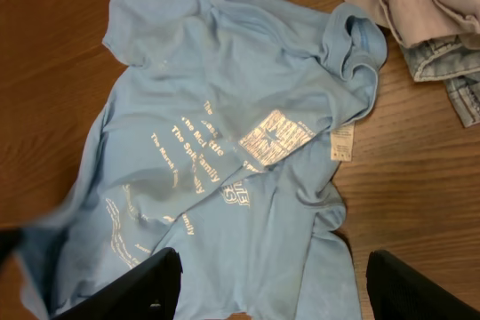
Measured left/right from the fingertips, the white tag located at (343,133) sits 6.9 centimeters to the right.
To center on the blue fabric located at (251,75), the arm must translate left.
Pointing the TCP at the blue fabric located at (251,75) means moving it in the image up.
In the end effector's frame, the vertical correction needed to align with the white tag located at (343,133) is 2.5 centimeters down.
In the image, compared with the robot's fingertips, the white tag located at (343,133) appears higher.
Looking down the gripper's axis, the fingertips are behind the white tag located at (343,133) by 20.0 centimeters.
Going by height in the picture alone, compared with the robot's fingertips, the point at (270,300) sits lower.
